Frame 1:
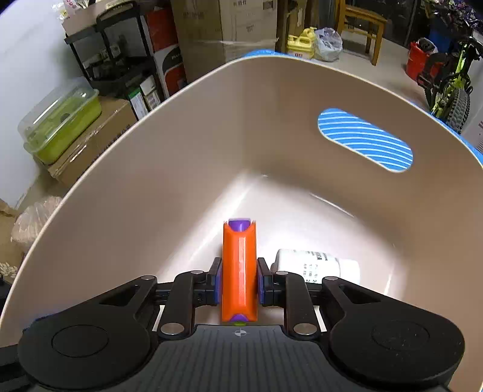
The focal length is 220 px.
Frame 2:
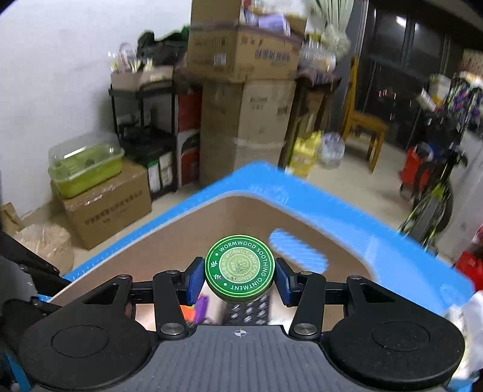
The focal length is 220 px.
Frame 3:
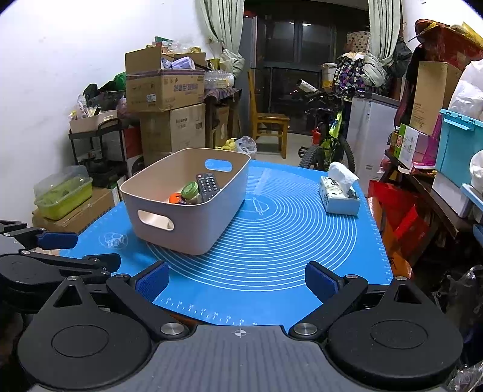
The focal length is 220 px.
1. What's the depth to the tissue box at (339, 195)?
0.541 m
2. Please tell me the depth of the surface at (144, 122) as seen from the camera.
1.205 m
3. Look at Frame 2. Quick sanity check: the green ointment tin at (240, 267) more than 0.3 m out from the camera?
no
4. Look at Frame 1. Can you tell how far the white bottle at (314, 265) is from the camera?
0.142 m
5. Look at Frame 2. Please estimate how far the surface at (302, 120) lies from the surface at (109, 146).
1.155 m
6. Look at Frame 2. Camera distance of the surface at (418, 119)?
2.039 m
